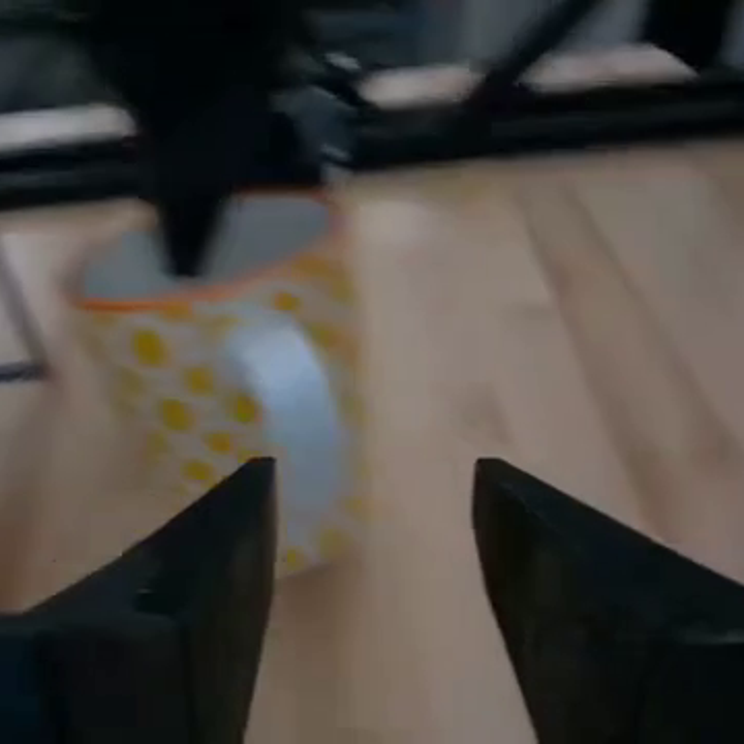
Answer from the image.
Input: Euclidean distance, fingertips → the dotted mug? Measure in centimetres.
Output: approx. 7.0 centimetres
